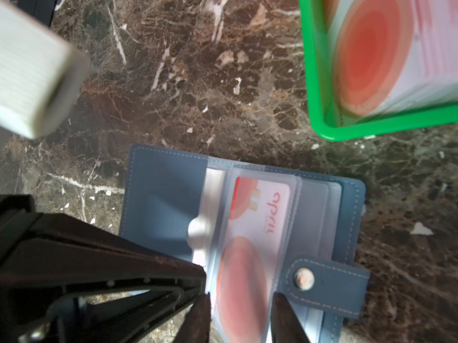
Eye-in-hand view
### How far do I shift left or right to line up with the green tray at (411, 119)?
Right: 7 centimeters

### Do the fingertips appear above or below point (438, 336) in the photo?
Above

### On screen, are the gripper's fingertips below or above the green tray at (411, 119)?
Below

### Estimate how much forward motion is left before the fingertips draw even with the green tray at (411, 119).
2 centimeters

